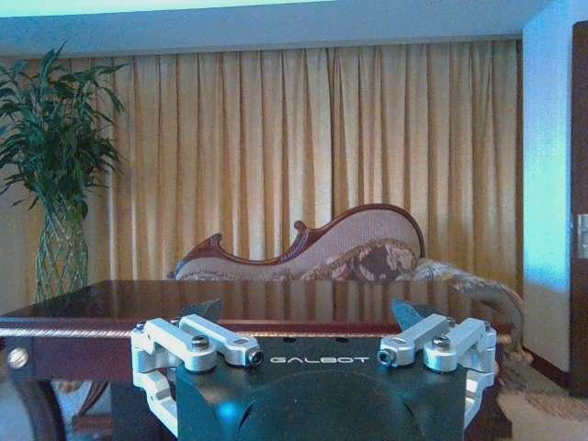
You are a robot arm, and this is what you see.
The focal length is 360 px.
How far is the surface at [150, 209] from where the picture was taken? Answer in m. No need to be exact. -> 3.0
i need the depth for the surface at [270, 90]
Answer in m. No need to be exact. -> 2.9
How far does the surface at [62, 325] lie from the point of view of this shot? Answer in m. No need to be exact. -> 0.8
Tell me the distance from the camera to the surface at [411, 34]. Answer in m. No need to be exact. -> 2.6
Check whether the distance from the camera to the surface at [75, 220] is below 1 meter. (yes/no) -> no
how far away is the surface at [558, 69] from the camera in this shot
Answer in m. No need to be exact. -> 2.1
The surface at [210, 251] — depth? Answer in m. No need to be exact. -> 2.4
